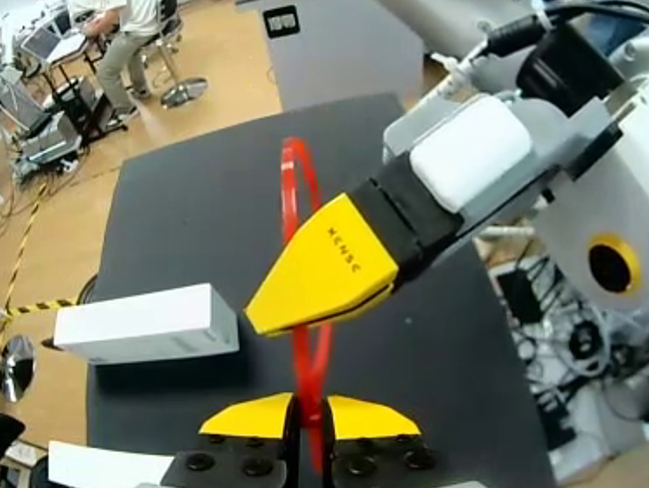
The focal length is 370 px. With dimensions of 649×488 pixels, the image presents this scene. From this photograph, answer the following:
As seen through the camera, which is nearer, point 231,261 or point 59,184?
point 231,261

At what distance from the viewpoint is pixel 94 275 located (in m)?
1.62

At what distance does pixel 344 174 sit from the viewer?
686 millimetres

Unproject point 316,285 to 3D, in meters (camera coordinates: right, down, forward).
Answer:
(-0.002, 0.012, 0.103)

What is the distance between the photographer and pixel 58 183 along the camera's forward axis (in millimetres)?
2111

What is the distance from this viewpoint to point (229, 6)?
11.382ft

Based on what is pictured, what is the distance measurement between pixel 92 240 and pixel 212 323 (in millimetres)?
1753

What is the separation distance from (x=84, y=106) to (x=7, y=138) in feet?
4.97

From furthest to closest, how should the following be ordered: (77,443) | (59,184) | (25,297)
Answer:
(59,184), (25,297), (77,443)

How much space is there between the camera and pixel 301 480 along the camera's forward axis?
1.344 ft

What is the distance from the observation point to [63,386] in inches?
51.36

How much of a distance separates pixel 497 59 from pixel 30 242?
261.5 centimetres

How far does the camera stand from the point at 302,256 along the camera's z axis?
4.14 inches

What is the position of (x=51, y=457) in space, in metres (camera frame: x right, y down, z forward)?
(-0.371, 0.296, 0.334)

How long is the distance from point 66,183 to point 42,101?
6.188 feet

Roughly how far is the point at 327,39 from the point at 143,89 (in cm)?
172.0

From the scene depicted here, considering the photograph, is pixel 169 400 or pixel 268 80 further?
pixel 268 80

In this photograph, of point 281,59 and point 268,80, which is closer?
point 281,59

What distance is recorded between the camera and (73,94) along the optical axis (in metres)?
1.94

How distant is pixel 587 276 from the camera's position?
0.418ft

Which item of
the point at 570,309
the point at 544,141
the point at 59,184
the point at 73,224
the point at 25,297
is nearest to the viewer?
the point at 544,141

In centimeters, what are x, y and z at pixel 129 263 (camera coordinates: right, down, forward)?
(-37.3, 3.8, 63.4)

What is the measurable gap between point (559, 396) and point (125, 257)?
1.26 metres
